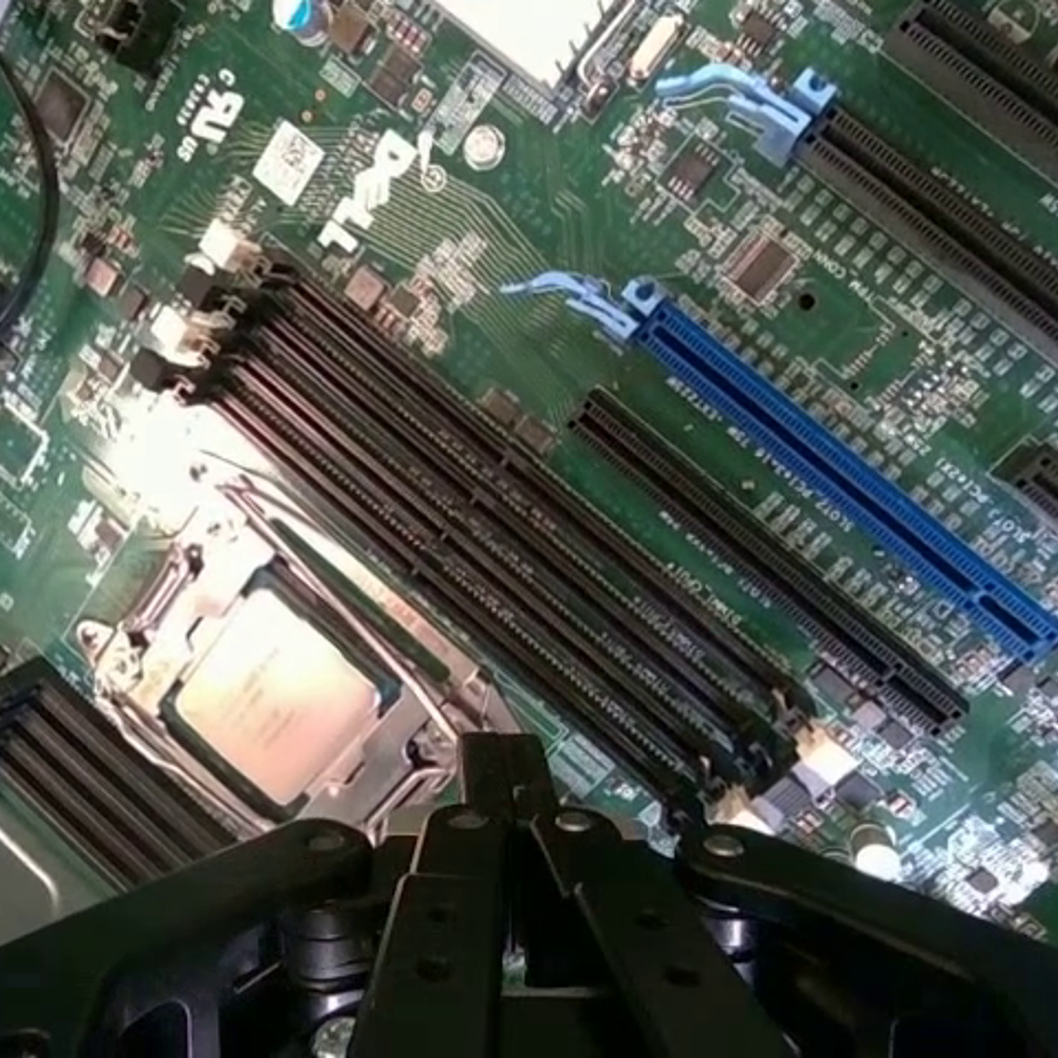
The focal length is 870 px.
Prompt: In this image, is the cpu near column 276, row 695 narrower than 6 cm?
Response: Yes

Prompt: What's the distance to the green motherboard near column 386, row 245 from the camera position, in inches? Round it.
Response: ~7 in

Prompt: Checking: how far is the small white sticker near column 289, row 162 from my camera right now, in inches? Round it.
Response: ~7 in

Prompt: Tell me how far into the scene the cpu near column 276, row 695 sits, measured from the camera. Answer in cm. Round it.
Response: ~20 cm

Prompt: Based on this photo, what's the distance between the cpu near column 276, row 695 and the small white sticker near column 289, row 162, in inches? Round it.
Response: ~5 in

